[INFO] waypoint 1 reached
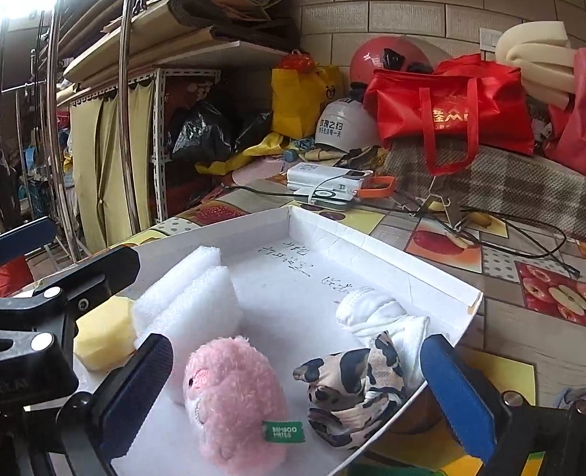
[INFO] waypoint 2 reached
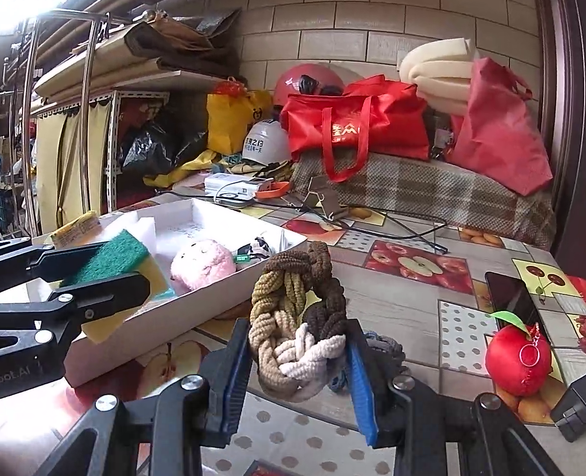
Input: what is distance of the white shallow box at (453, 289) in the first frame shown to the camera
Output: Roughly 21.7cm from the viewpoint.
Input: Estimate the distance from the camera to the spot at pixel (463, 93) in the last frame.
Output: 63.8cm.
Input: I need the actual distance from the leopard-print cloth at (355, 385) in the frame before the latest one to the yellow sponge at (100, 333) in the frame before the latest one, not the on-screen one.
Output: About 16.7cm.
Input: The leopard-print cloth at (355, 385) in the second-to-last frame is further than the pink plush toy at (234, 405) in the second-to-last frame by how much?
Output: 3.2cm more distance.
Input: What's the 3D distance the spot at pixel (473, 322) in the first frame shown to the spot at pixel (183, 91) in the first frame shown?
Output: The distance is about 111.1cm.
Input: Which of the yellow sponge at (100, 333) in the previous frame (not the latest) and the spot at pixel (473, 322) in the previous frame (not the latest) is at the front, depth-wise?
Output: I'd say the yellow sponge at (100, 333) in the previous frame (not the latest).
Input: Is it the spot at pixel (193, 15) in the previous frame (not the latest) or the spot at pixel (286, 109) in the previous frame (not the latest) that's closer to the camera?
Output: Closer: the spot at pixel (193, 15) in the previous frame (not the latest)
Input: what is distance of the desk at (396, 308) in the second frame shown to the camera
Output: It's 29.9cm away.
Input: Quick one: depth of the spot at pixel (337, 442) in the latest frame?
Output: Depth: 15.2cm.
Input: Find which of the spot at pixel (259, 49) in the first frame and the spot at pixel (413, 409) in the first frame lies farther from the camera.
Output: Farther: the spot at pixel (259, 49) in the first frame
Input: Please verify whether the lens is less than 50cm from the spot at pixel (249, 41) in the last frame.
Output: no
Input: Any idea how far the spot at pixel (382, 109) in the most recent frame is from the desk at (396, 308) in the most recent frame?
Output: Best guess: 54.6cm.
